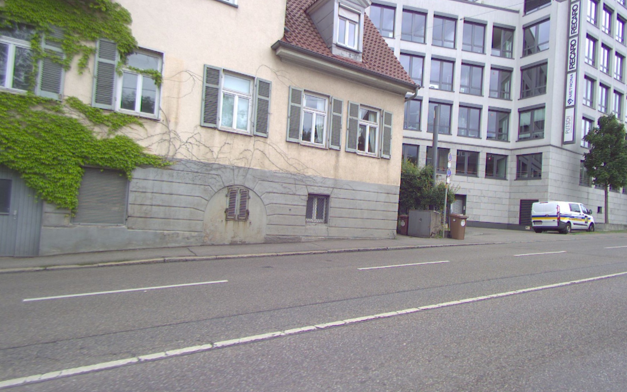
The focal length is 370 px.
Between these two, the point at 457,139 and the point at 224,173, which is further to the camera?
the point at 457,139

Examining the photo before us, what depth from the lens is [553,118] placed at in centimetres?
2900

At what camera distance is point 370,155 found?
1426 centimetres

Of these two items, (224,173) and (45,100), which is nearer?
(45,100)

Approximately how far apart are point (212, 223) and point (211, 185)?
3.71 feet

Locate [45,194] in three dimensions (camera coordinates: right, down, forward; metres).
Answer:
(-6.55, -0.04, 9.03)

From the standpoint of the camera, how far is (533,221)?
78.2ft

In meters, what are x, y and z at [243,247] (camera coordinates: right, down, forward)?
(-2.05, 1.44, 10.79)

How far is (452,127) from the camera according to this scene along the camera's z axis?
30.1 m

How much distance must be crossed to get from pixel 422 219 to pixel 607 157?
22.3 m

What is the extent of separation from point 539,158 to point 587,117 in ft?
25.2

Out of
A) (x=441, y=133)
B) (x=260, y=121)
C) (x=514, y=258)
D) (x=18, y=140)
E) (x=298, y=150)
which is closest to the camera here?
(x=18, y=140)

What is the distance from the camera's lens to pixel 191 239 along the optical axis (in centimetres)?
1088

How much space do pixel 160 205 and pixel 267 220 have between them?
334cm

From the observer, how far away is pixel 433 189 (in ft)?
54.8

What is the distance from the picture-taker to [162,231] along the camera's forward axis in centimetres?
1047

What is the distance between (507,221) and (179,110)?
94.3 feet

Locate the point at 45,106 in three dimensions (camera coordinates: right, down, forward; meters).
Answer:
(-6.59, -2.11, 9.08)

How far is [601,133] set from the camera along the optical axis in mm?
28192

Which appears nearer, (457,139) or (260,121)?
(260,121)

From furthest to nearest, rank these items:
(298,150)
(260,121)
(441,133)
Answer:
(441,133), (298,150), (260,121)

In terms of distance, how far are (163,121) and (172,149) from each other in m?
0.78

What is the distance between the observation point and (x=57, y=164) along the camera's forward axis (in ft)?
30.0
